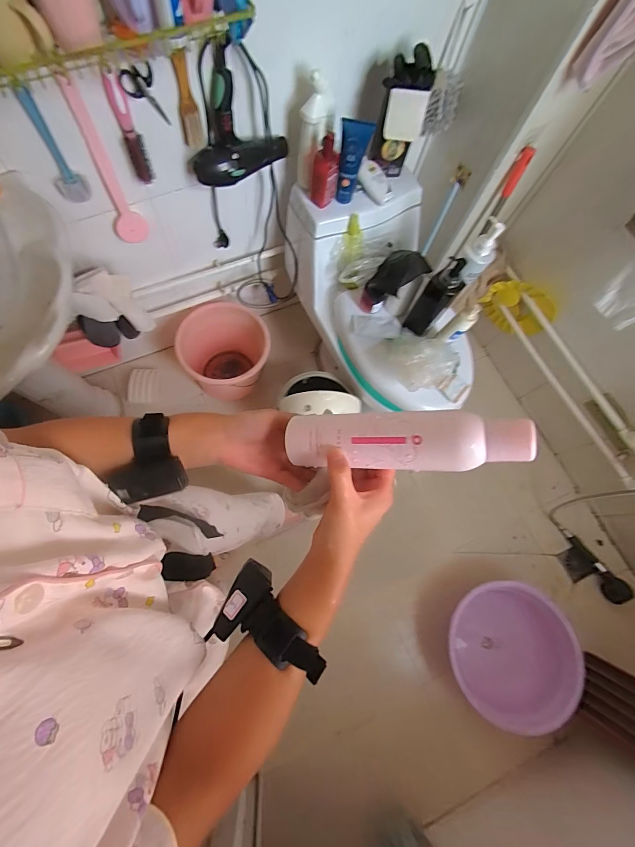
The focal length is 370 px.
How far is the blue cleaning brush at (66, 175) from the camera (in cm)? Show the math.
Edge pixels: (13, 89), (84, 202)
Actual size parallel to the image plane ~ 25.1 cm
Size in the image = sqrt((84 - 13)**2 + (202 - 89)**2) = 133 px
Distance from the camera = focal length * actual size / size in the image = 370 * 25.1 / 133 = 69.8 cm
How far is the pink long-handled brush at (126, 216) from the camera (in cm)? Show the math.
Edge pixels: (55, 78), (140, 242)
Actual size parallel to the image plane ~ 39.4 cm
Size in the image = sqrt((140 - 55)**2 + (242 - 78)**2) = 185 px
Distance from the camera = focal length * actual size / size in the image = 370 * 39.4 / 185 = 78.8 cm
